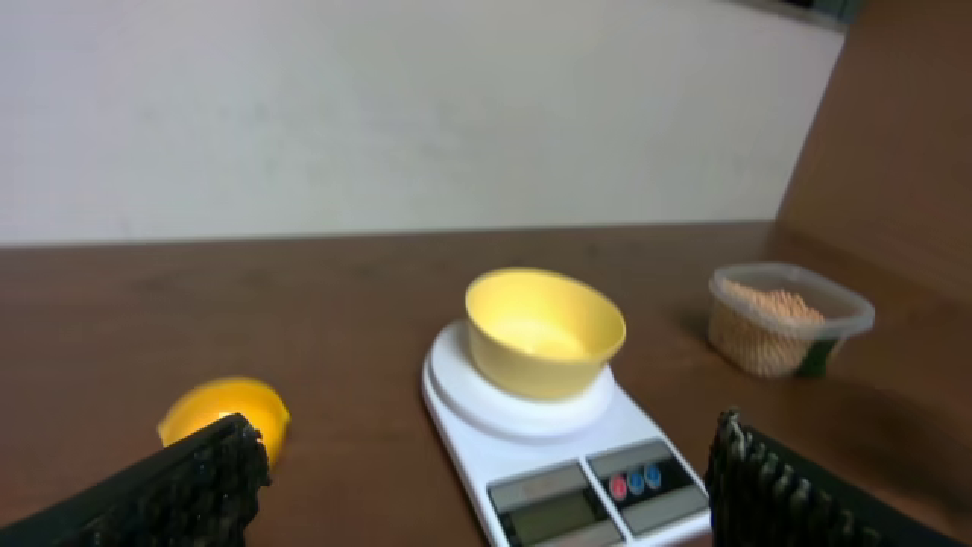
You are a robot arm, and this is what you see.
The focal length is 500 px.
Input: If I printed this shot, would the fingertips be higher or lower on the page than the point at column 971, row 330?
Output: lower
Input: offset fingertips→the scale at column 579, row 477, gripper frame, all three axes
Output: 5.7 cm to the right, then 17.9 cm down, then 15.1 cm forward
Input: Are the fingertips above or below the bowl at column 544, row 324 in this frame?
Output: below
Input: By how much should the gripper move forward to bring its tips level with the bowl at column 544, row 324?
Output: roughly 27.8 cm
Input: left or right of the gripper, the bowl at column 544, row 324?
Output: right
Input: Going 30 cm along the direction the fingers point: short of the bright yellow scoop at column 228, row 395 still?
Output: no
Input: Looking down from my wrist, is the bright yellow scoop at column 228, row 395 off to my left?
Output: yes
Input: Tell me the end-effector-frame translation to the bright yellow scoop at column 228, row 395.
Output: 16.3 cm to the left, then 13.1 cm down, then 17.1 cm forward
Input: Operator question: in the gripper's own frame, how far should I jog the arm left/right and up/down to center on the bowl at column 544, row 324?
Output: 4.5 cm to the right, then 14.5 cm down
